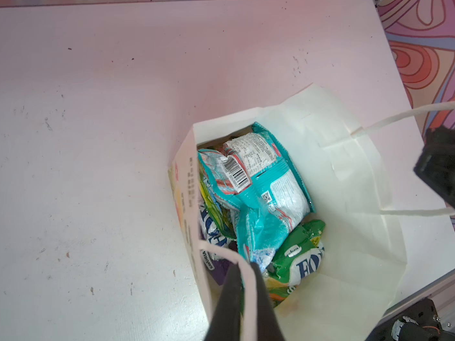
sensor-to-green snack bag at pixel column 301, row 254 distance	27.5 centimeters
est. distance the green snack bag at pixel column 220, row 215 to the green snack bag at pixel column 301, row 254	11.3 centimeters
